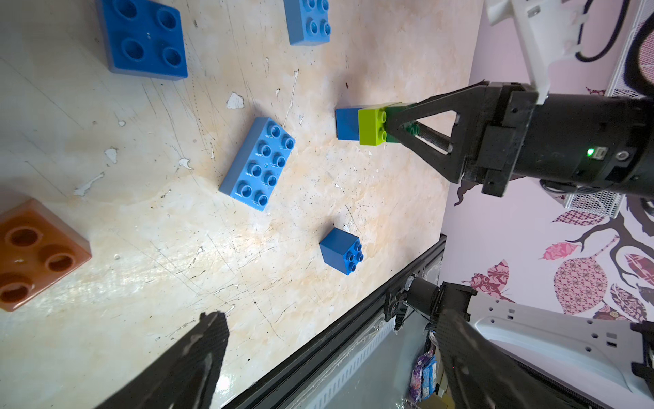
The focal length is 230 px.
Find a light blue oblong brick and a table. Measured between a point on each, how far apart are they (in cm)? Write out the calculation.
Light blue oblong brick: pixel (257, 163), depth ≈ 17.3 cm
Table: pixel (170, 248), depth ≈ 15.7 cm
Offset in the image plane ≈ 7.9 cm
Depth offset = 17.3 − 15.7 = 1.6 cm
Total distance = √(offset in the image plane² + depth offset²) = √(7.9² + 1.6²) = 8.1 cm
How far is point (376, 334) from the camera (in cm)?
45.5
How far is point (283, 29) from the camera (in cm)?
18.8
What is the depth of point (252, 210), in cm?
20.0
